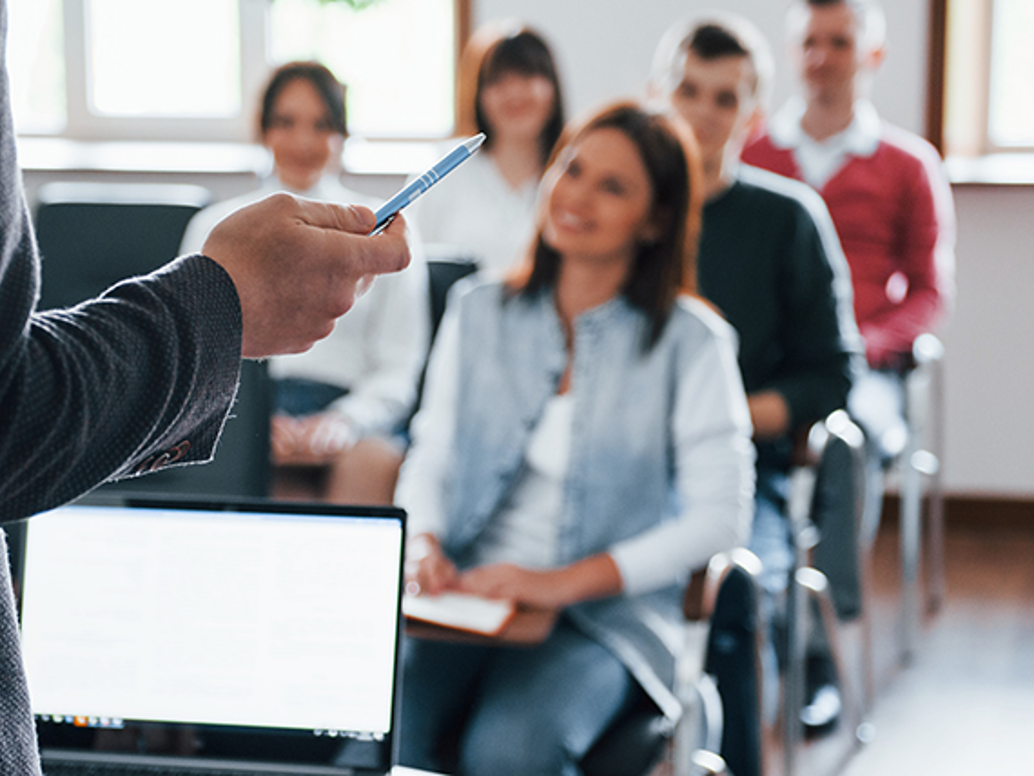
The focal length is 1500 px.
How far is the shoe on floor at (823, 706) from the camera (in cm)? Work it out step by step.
Edges: (836, 687), (806, 734)
Physical span: about 12.7 cm
Apparent span = sqrt((836 - 806)^2 + (734 - 687)^2) = 56 px
Distance = focal length * physical span / apparent span = 1500 * 12.7 / 56 = 340.2 cm
